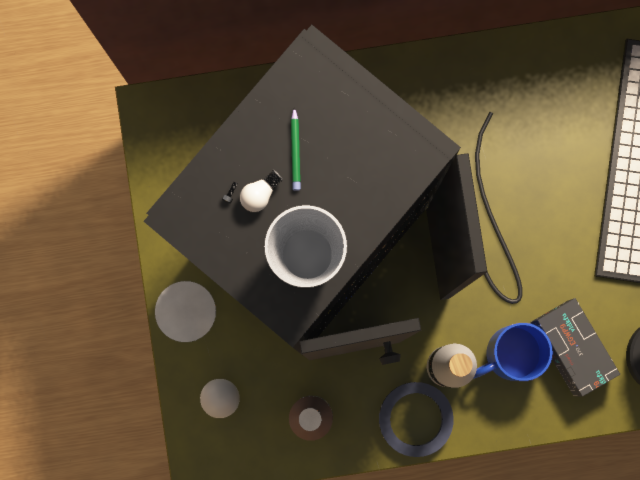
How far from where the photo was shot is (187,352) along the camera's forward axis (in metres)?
2.100

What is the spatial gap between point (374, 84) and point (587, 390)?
2.124ft

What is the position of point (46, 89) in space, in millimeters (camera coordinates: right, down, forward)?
(-541, -297, 2826)

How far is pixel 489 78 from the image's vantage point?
2.135 metres

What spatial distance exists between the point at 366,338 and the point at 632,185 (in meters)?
0.695

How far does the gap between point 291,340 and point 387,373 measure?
1.781 ft

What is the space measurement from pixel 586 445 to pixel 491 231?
798mm

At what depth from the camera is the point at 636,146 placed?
2.109 m

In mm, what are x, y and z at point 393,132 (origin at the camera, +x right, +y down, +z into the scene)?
(82, -120, 1596)

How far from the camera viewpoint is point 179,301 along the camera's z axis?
210.3 cm

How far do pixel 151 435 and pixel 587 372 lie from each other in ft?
3.409

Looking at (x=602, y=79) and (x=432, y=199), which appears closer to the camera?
(x=432, y=199)

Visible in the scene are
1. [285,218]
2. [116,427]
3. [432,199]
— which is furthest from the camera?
[116,427]

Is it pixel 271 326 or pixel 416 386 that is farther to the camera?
pixel 416 386

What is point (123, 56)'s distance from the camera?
7.289 ft

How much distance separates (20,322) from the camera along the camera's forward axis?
2.782m

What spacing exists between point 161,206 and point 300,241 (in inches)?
6.29

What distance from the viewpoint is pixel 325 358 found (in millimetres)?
2097

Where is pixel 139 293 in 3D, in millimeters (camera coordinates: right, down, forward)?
(-352, 104, 2785)

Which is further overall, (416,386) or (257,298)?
(416,386)

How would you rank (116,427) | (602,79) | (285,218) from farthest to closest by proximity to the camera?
(116,427) → (602,79) → (285,218)

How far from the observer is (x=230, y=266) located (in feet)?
5.193

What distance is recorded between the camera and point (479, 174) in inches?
83.24
